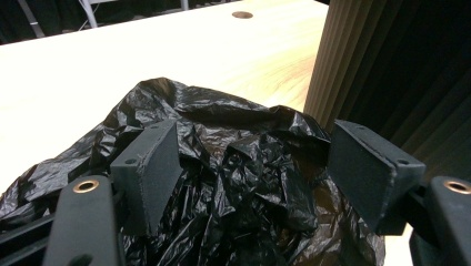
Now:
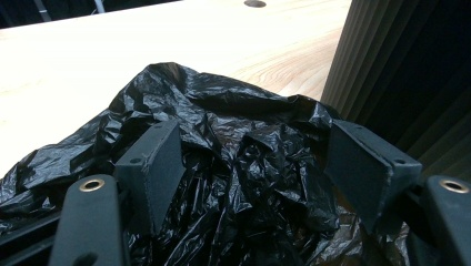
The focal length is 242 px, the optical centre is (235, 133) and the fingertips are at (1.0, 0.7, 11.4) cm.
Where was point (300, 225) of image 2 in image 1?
[283, 226]
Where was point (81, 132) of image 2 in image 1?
[77, 146]
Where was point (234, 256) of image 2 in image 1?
[222, 256]
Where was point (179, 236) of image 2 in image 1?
[171, 239]
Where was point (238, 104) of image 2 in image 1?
[224, 116]
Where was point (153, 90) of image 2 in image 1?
[144, 105]
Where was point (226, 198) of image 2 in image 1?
[212, 204]
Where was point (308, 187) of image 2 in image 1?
[288, 191]
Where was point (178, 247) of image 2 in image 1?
[169, 249]
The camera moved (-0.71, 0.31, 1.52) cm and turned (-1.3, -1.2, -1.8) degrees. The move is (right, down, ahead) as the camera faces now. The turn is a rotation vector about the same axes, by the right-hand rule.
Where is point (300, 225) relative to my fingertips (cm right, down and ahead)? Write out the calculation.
Same point in image 1: (283, 226)
Lens distortion: small
With the camera's turn undone = (283, 226) rotated by (1.3, 1.2, 1.8) degrees = (285, 222)
Shift in x = 285 - 300 = -15 px
Pixels from centre = 285 - 235 = 50 px
Depth = (focal length · move right - pixels from centre · move ahead) / shift = (242 · (-0.71) - 50 · 1.52) / (-15) = (-171.82 - 76) / (-15) = -247.82 / (-15) = 16.5 cm
Right of the camera = (x - centre x) · depth / focal length = (300 - 235) · 16.5 / 242 = 4.4 cm
Down from the camera = (y - centre y) · depth / focal length = (225 - 133) · 16.5 / 242 = 6.3 cm
From the fingertips = (right, down, depth) - fingertips = (4.4, 6.3, 16.5) - (1.0, 0.7, 11.4) = (3.4, 5.6, 5.1) cm
Between the fingers? no
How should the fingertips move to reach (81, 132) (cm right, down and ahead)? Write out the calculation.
Same point in image 1: (77, 146)
Lens distortion: small
With the camera's turn undone = (77, 146) rotated by (1.3, 1.2, 1.8) degrees = (84, 136)
Shift in y = 136 - 132 = 4 px, too small to triangulate
Estimated depth ≈ 19.1 cm
Right of the camera = (x - centre x) · depth / focal length = (81 - 235) · 19.1 / 242 = -12.2 cm
Down from the camera = (y - centre y) · depth / focal length = (132 - 133) · 19.1 / 242 = -0.1 cm
From the fingertips = (right, down, depth) - fingertips = (-12.2, -0.1, 19.1) - (1.0, 0.7, 11.4) = (-13.2, -0.8, 7.7) cm
Between the fingers? no
